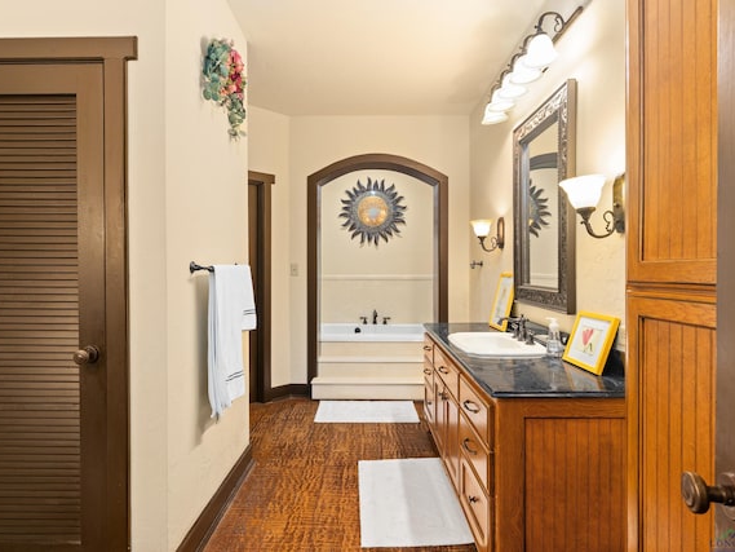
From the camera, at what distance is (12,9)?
1582 mm

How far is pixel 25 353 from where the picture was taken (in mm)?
1617

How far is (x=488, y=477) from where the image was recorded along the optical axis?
153 cm

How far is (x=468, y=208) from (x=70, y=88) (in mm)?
3293

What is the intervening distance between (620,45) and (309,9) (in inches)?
64.1

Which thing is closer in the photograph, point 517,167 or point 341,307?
point 517,167

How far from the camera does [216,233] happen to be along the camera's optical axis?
2124mm

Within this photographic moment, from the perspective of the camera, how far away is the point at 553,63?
7.60 ft

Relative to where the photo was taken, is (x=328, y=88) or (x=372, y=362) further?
(x=372, y=362)

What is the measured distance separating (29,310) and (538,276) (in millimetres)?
2524

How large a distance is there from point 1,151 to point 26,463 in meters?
1.23

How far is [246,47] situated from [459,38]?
54.4 inches

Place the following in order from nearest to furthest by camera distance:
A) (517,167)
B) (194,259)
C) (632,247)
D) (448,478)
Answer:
(632,247)
(194,259)
(448,478)
(517,167)

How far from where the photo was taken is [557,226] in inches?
89.3

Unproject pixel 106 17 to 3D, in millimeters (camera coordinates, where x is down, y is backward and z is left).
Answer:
(-1002, -1593, 1013)

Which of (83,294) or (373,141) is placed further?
(373,141)

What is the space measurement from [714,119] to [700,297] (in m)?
0.29

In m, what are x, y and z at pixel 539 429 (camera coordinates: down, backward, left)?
(0.54, -1.49, -0.60)

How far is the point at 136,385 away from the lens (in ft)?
5.30

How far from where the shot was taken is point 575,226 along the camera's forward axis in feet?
6.86

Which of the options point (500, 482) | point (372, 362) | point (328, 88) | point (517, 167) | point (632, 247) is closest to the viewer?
point (632, 247)

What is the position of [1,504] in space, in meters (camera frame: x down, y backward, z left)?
(0.91, -1.62, 1.45)

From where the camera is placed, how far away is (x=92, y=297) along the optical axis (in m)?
1.59
